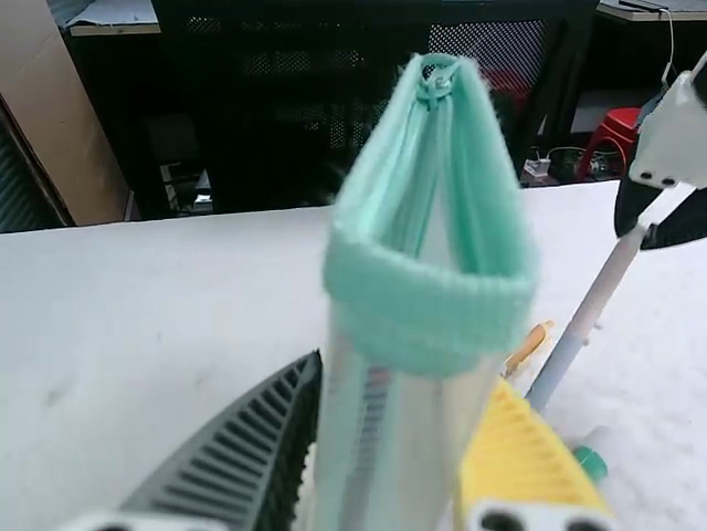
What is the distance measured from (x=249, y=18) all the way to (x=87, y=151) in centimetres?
83.1

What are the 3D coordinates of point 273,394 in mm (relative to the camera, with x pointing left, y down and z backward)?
(18, 29, -111)

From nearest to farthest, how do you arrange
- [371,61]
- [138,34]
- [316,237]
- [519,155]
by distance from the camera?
[316,237], [371,61], [519,155], [138,34]

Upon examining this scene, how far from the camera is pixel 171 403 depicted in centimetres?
30.4

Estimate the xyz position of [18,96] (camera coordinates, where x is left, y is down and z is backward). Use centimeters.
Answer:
(57.7, -29.0, -85.7)

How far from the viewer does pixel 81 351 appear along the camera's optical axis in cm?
33.8

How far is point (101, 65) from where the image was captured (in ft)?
4.301

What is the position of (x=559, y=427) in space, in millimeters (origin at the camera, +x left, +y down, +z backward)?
(-120, 94, -291)

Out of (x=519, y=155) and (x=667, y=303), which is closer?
(x=667, y=303)

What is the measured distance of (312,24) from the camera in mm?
481

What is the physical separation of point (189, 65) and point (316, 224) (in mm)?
219

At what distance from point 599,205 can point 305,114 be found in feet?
1.082

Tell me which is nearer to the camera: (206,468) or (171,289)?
(206,468)

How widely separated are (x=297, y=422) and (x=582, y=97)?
218.4 centimetres

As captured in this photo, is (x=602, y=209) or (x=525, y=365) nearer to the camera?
(x=525, y=365)

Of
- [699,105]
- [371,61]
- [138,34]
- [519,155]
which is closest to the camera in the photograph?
[699,105]

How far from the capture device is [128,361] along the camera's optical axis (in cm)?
33.1

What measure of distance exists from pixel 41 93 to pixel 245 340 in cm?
88.1

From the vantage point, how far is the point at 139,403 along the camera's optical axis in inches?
11.98

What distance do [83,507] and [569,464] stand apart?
9.88 inches

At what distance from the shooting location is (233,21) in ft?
1.517

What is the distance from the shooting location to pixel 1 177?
828 mm

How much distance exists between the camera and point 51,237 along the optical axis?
1.452 feet
